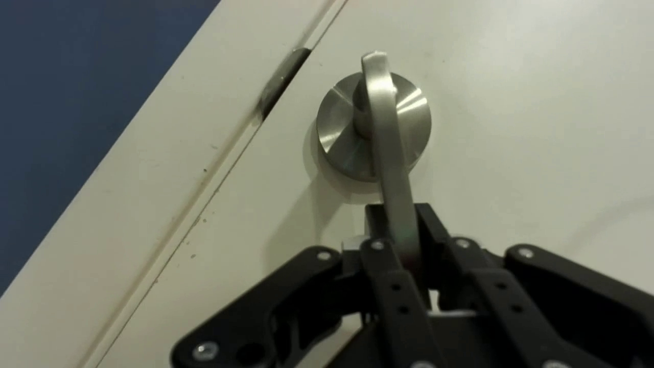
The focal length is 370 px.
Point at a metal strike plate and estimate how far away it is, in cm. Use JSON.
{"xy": [285, 82], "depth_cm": 24.9}
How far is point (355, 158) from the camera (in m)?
0.222
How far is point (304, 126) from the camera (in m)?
0.245
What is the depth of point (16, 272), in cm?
23.8
